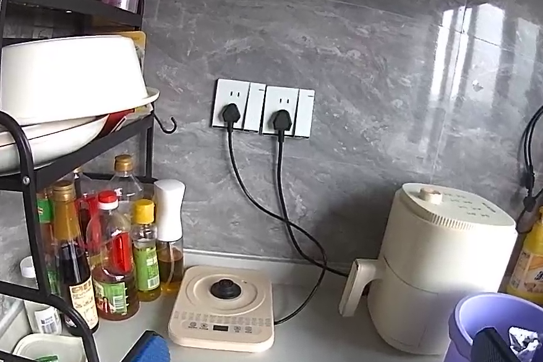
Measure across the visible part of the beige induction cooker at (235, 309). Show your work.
True span ~ 16.9 cm
Endpoints: (175, 304), (273, 313)
Apparent span = sqrt((273 - 175)**2 + (313 - 304)**2) = 98 px
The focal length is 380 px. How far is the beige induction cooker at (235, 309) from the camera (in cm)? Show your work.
Distance = focal length * true span / apparent span = 380 * 16.9 / 98 = 65.5 cm
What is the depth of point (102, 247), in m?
0.523
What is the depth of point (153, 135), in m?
0.633
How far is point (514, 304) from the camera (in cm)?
51.4
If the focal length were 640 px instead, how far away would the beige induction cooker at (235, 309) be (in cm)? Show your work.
Distance = focal length * true span / apparent span = 640 * 16.9 / 98 = 110.4 cm
